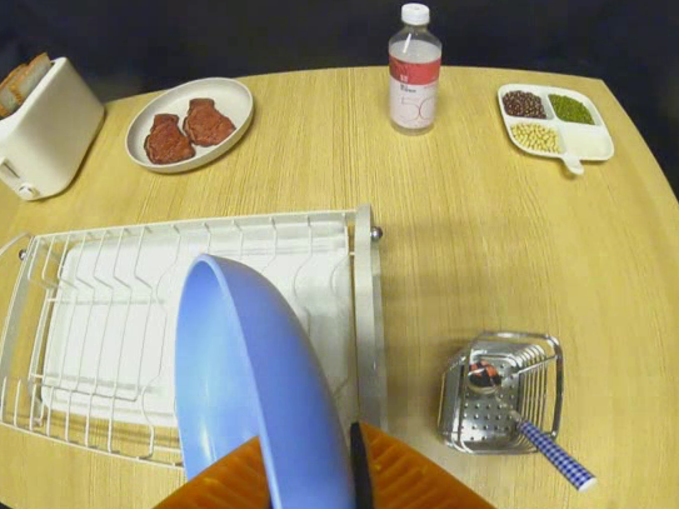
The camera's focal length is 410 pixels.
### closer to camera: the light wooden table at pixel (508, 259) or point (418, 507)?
point (418, 507)

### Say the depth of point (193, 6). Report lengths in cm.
roughly 52.1cm

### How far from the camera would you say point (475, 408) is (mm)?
roughly 299mm

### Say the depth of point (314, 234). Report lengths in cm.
roughly 41.3cm

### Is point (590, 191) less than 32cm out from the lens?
no

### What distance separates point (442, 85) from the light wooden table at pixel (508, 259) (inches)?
roughly 12.4in

